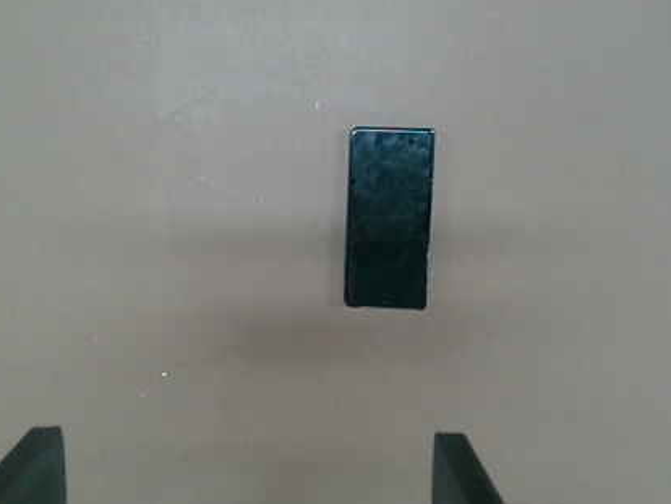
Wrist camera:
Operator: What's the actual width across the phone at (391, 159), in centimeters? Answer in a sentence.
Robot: A grasp on the phone at (391, 159) requires a jaw opening of about 7.1 cm.
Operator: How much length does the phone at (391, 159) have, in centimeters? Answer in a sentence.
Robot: The overall length of the phone at (391, 159) works out to 15.5 cm.
